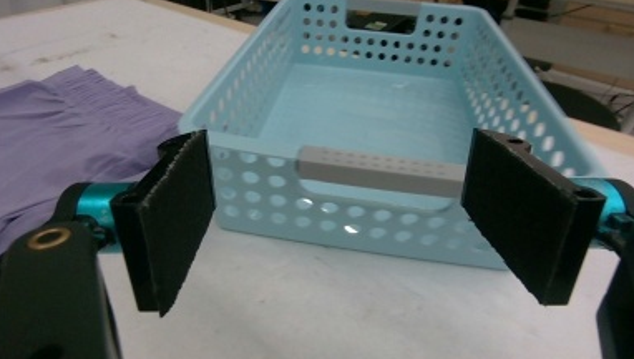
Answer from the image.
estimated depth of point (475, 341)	19.0cm
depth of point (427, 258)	22.5cm
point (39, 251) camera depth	6.0cm
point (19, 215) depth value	20.9cm
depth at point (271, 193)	20.0cm
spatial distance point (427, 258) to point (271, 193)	10.5cm
